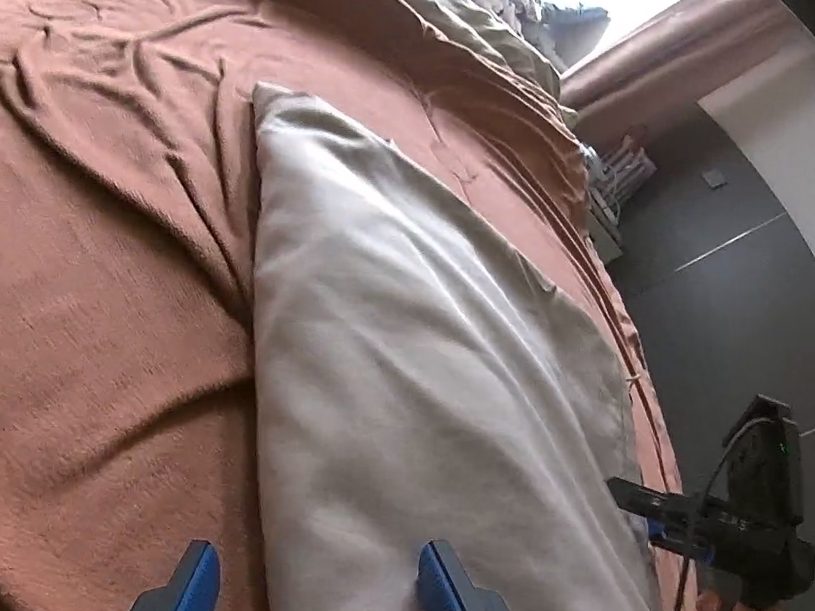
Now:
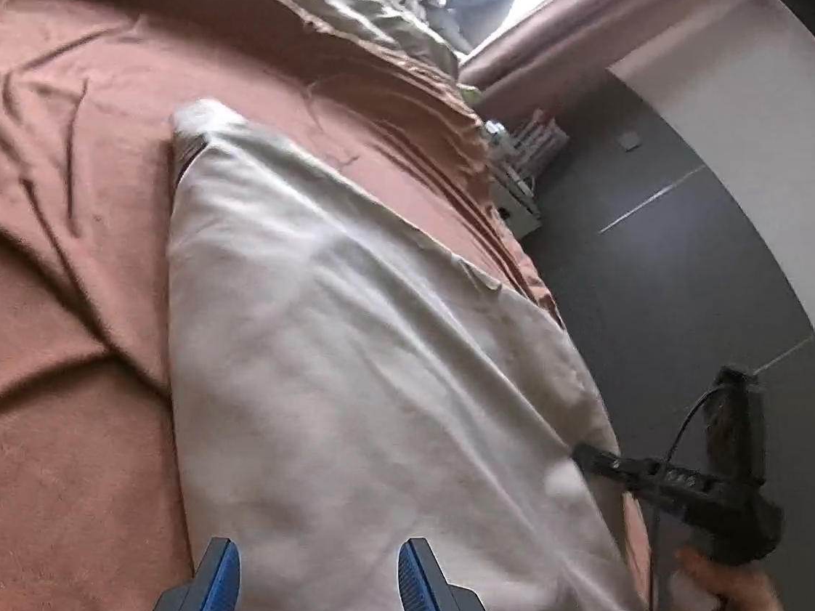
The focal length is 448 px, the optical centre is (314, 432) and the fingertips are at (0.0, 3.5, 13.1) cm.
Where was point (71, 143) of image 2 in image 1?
[218, 126]
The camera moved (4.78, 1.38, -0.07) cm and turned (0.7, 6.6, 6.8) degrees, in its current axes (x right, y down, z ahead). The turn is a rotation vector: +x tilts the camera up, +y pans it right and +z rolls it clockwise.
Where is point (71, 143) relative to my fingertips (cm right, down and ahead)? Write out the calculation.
In image 1: (218, 126)
Lens distortion: too large to triangulate
Depth by eye ~ 18.9 cm
Right of the camera ~ -14.0 cm
Down from the camera ~ -16.6 cm
Offset = (right, down, depth) - fingertips = (-14.0, -16.6, 18.9) - (0.0, 3.5, 13.1) = (-14.0, -20.1, 5.8) cm
Between the fingers? no
